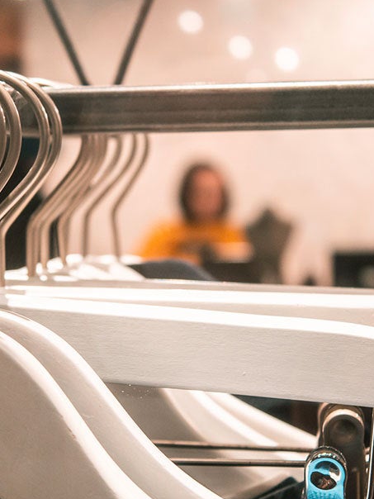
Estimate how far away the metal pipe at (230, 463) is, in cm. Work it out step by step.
Endpoints: (172, 462), (305, 463)
Real size ≈ 8.0 cm
Size in the image = √((305 − 172)² + (463 − 462)²) = 133 px
Focal length ≈ 730 px
Depth = focal length × real size ÷ size in the image = 730 × 8.0 ÷ 133 = 43.9 cm
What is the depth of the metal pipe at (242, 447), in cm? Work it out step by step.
Endpoints: (153, 443), (311, 450)
Real size ≈ 10.5 cm
Size in the image = √((311 − 153)² + (450 − 443)²) = 158 px
Depth = focal length × real size ÷ size in the image = 730 × 10.5 ÷ 158 = 48.5 cm
